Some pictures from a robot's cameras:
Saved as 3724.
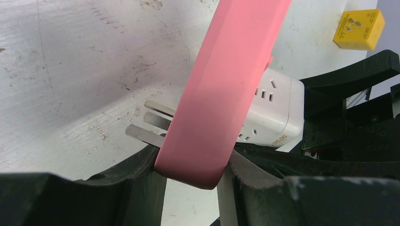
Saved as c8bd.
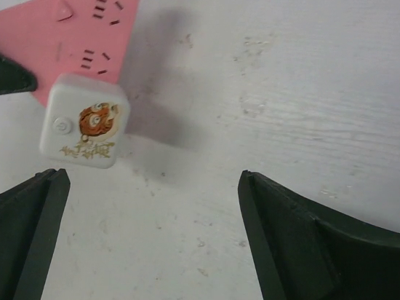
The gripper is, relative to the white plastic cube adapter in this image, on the right.
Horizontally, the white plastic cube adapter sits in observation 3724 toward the right.
